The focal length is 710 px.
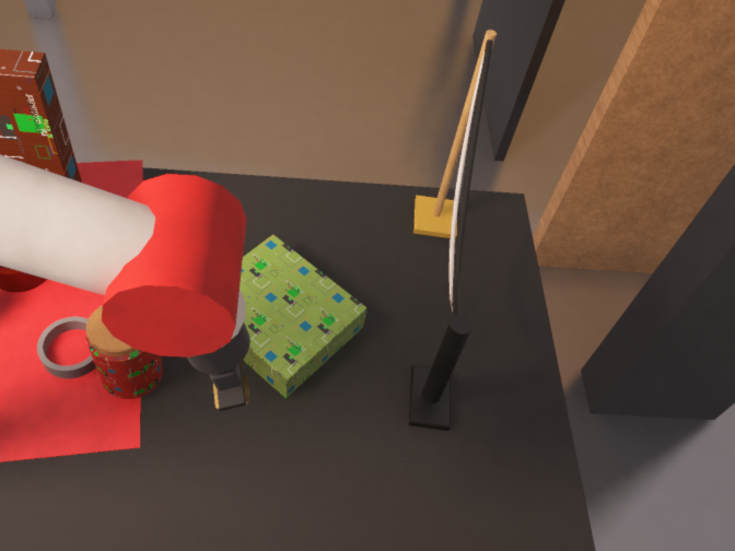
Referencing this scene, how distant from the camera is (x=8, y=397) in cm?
97.1

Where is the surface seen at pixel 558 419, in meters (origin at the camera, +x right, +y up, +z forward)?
(0.281, -0.212, 1.063)

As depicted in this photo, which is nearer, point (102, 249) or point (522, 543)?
point (102, 249)

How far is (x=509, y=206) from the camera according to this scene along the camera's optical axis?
4.309 ft

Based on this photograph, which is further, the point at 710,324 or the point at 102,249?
the point at 710,324

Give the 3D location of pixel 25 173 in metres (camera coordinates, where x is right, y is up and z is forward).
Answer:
(-0.231, 0.069, 0.467)

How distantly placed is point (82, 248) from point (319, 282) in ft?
2.054

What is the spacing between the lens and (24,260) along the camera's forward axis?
469mm

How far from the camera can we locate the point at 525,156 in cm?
279.8

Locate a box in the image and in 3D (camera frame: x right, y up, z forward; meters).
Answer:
(293,315), at (-0.110, -0.059, 1.046)

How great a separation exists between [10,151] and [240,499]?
59.1 centimetres

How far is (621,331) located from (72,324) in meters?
1.480

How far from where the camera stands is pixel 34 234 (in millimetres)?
461

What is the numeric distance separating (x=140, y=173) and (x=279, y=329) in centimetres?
44.3

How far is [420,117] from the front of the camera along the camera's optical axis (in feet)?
9.402

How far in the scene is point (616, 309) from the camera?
2400 mm

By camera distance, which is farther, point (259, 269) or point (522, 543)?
point (259, 269)

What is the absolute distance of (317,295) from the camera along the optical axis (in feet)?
3.520
